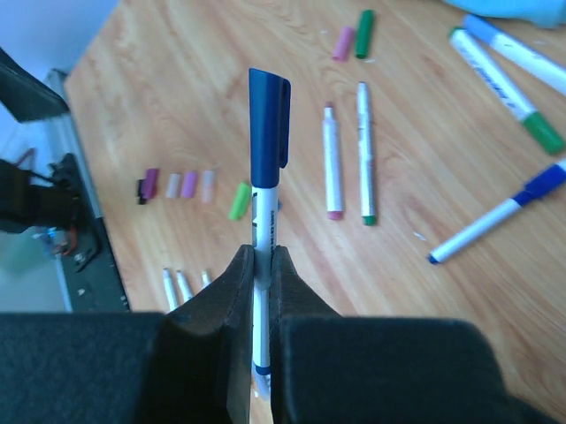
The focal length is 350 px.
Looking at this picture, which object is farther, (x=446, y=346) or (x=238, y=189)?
(x=238, y=189)

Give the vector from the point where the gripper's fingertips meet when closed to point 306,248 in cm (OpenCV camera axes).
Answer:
(3.1, 1.7, 17.6)

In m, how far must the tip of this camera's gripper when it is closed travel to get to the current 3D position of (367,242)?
0.167

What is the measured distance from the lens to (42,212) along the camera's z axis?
48.3 cm

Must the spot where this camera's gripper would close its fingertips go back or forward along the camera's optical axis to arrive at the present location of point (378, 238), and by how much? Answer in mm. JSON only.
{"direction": "forward", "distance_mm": 141}

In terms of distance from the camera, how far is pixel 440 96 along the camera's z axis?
277mm

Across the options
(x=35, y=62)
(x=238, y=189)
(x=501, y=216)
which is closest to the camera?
(x=501, y=216)

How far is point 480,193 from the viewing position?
25.4 centimetres

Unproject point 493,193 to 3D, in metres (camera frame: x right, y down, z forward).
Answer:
(0.156, -0.012, 0.249)

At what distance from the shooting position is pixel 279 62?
370 millimetres

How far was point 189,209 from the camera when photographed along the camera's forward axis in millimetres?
416

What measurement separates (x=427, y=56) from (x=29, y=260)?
70.0 cm

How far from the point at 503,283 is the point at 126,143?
487 mm

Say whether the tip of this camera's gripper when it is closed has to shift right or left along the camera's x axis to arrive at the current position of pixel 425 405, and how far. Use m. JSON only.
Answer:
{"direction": "right", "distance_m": 0.019}

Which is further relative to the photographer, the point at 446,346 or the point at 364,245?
the point at 364,245

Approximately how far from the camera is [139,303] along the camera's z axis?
0.444 m

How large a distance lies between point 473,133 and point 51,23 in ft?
2.278

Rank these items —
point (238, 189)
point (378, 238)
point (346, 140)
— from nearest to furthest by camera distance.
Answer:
1. point (378, 238)
2. point (346, 140)
3. point (238, 189)

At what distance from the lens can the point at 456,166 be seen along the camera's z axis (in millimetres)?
265

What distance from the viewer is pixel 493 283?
0.243m

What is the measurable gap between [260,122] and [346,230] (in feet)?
0.674

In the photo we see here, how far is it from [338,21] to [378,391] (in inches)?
14.58

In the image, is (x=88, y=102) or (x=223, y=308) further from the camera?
(x=88, y=102)

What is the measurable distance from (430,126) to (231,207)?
0.214 m

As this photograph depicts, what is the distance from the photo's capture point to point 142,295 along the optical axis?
443 millimetres

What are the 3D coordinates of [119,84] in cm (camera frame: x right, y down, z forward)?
(-25.1, -19.6, 53.3)

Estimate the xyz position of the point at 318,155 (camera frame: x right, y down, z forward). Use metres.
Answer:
(0.037, -0.052, 0.330)
